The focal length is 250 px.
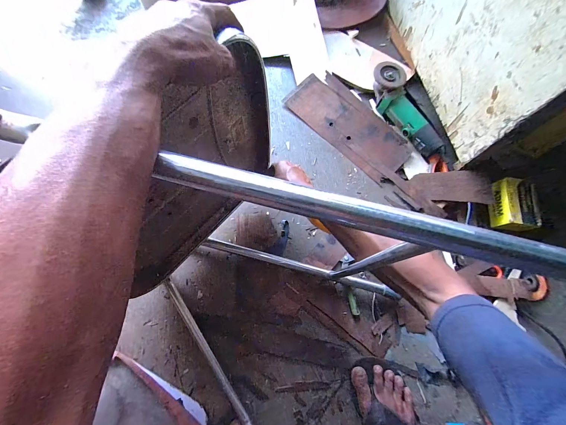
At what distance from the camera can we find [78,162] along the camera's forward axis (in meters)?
0.135

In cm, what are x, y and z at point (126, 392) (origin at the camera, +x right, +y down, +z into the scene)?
(-30.3, 34.9, 49.2)

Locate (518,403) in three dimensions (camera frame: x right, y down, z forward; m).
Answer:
(0.167, 0.135, 0.179)

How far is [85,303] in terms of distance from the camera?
0.130 meters

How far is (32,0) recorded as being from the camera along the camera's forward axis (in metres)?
1.027

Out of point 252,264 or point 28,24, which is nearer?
point 252,264

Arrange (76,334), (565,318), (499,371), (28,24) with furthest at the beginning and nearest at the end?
(28,24) → (565,318) → (499,371) → (76,334)

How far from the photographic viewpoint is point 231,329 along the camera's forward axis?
0.564m

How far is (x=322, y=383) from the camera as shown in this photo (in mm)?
529

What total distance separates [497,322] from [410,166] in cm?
50.2

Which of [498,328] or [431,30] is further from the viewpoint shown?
[431,30]

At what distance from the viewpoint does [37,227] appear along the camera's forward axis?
11.8 centimetres

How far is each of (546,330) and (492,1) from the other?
2.257ft

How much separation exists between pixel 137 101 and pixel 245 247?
0.464m

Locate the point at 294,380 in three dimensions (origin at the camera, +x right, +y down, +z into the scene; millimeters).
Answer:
(24, 350, 529)

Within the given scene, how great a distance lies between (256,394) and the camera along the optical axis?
0.526 meters

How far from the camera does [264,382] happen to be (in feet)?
1.745

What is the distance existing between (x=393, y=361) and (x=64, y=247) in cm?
62.2

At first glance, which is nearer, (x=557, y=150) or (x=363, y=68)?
(x=557, y=150)

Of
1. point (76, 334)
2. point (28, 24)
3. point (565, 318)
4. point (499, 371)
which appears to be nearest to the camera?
point (76, 334)

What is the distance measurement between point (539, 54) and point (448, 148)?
26.6cm

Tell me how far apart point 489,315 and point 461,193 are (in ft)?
1.472

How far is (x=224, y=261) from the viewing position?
1.937ft
